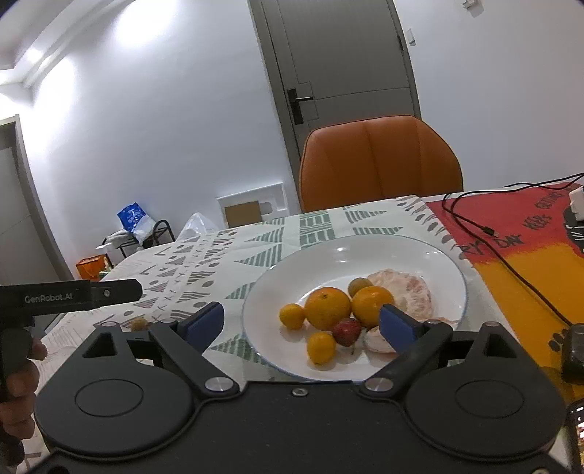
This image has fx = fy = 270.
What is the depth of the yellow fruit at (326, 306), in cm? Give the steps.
True size: about 4.0 cm
Opposite edges: (308, 321), (344, 293)
Size in pixels = sqrt((344 - 308)^2 + (321 - 293)^2) = 46 px
Distance from the camera = focal length * true size / size in pixels = 270 * 4.0 / 46 = 23.5 cm
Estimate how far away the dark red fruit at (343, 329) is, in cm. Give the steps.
True size: about 2.2 cm
Opposite edges: (334, 325), (358, 337)
Size in pixels = sqrt((358 - 334)^2 + (337 - 325)^2) = 27 px
Distance from the camera = focal length * true size / size in pixels = 270 * 2.2 / 27 = 22.0 cm
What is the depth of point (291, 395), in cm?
5.4
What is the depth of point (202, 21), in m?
1.269
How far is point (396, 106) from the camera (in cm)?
146.7
